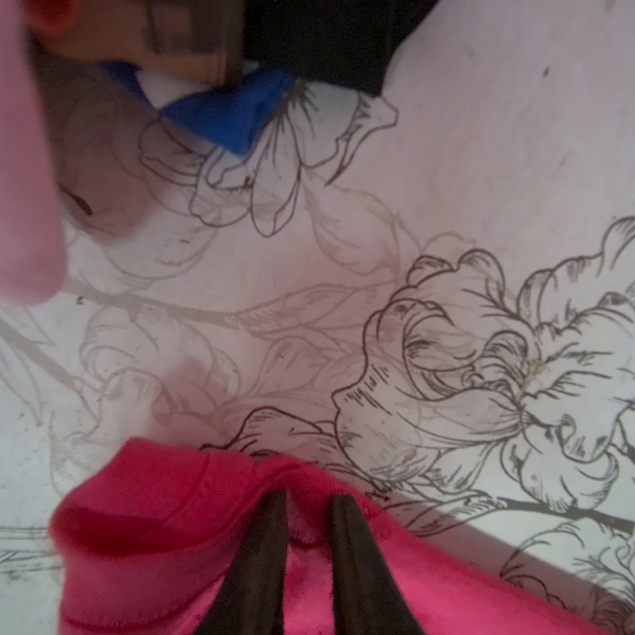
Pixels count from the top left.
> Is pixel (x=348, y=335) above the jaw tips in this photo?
Yes.
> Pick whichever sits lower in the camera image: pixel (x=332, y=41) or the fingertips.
The fingertips.
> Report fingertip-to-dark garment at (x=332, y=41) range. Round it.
0.10 m.
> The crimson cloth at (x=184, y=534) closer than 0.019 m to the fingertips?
No.
